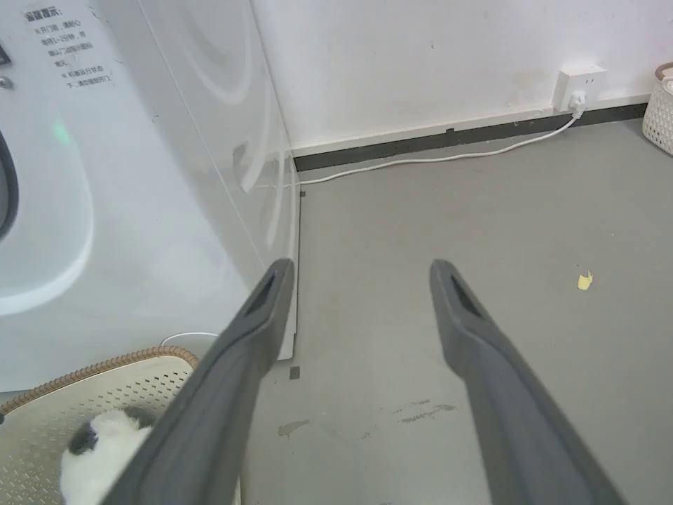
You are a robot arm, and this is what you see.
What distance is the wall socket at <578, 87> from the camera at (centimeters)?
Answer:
Roughly 74.3 centimeters
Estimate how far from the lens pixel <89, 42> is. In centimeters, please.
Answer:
Roughly 20.8 centimeters
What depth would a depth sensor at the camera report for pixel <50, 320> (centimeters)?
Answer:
Roughly 41.9 centimeters
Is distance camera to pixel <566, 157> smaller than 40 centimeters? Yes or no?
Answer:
No
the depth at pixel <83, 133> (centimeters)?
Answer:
Roughly 24.9 centimeters
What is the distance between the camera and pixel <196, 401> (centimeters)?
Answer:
Roughly 6.4 centimeters
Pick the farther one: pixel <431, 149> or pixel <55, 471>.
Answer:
Pixel <431, 149>
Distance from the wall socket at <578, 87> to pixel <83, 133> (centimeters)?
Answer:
Roughly 93.9 centimeters
